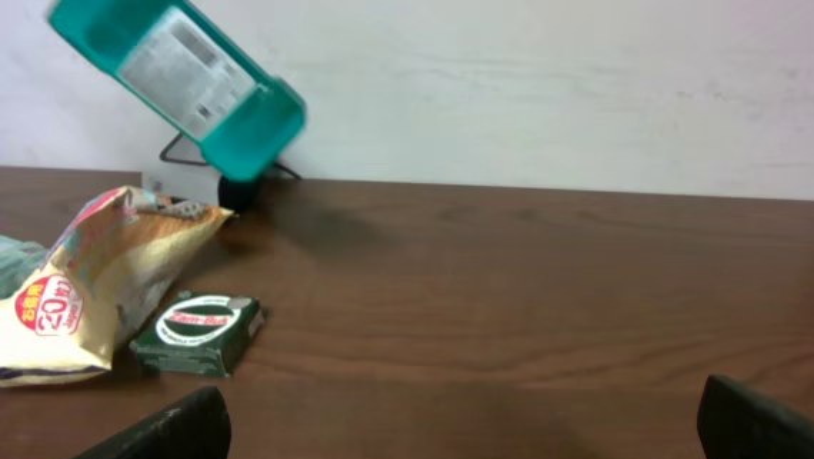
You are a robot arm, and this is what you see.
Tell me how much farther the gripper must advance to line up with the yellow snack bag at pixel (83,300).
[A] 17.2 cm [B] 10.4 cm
[A]
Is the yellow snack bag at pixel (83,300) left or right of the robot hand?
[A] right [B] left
[B]
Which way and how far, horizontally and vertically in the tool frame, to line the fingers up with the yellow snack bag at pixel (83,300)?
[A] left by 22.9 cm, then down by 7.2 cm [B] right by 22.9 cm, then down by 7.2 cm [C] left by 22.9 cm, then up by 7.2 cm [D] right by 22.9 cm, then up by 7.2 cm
[A]
